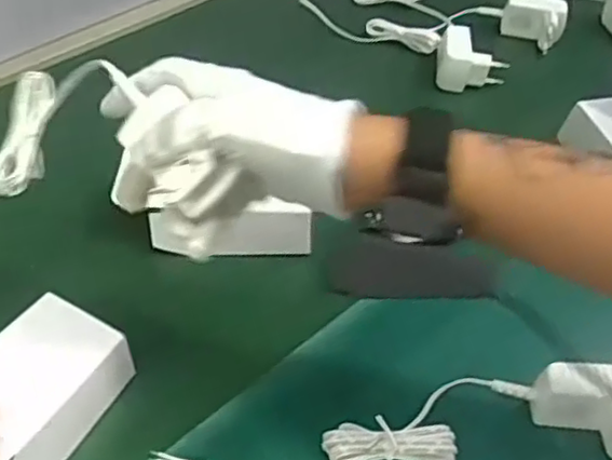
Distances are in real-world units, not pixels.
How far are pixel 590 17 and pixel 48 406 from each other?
0.69 meters

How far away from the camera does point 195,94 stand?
357 millimetres

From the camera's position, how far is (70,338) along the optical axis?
429 mm

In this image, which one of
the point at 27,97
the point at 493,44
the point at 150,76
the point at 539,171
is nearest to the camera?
the point at 539,171

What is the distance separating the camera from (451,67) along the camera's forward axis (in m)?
0.68

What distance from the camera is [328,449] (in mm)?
423

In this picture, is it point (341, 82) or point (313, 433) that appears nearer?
point (313, 433)

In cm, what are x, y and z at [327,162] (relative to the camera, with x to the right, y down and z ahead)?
(0.9, -3.0, 31.7)

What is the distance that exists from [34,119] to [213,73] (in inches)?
4.89

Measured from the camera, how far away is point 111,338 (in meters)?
0.43

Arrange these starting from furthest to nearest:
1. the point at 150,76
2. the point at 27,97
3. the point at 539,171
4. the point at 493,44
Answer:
the point at 493,44, the point at 27,97, the point at 150,76, the point at 539,171

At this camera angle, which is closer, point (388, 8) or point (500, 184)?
point (500, 184)

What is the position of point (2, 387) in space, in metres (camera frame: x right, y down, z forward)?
(-0.172, 0.089, 0.407)

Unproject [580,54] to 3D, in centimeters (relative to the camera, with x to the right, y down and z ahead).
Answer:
(30.7, -19.7, 82.1)

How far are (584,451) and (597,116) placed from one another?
0.949 ft

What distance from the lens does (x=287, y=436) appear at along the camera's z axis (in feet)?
1.41

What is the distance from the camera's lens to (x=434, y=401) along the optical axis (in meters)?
0.44

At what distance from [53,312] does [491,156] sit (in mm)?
279

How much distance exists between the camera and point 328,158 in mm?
316

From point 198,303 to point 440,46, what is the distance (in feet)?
1.17

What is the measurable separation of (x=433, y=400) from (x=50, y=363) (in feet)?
0.75

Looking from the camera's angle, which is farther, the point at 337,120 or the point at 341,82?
the point at 341,82

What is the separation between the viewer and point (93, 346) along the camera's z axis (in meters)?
0.42
